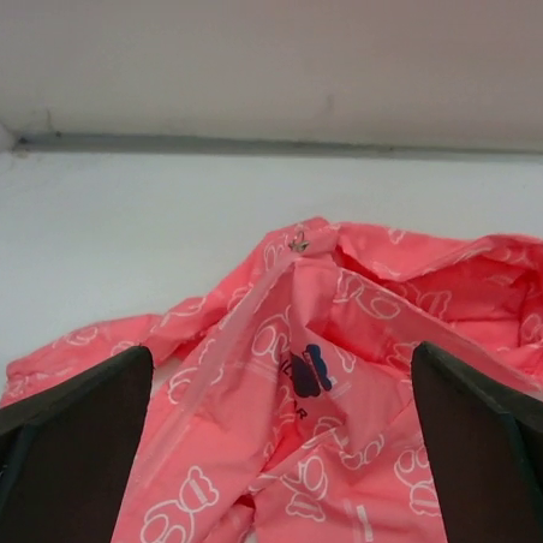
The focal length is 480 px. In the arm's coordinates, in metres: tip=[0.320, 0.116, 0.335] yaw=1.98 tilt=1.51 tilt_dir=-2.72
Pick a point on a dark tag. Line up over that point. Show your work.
Dark tag: pixel (312, 367)
Where the gripper would land: (371, 521)
Offset right in the image ≈ -0.023 m
Offset up in the image ≈ 0.085 m
Image right, in the arm's axes = (cos(yaw), sin(yaw)) = (cos(1.98), sin(1.98)) = (-0.398, 0.917)
Image up, in the arm's axes = (-sin(yaw), cos(yaw)) = (-0.917, -0.398)
Move = offset right × image right + offset up × image up = -0.023 × (-0.398, 0.917) + 0.085 × (-0.917, -0.398) = (-0.069, -0.055) m
New position = tip + move = (0.320, 0.116) + (-0.069, -0.055) = (0.251, 0.061) m
Length of the move = √((-0.069)² + (-0.055)²) = 0.088 m
Lined up before the move (within 0.02 m)? 0.088 ≥ 0.02, so no
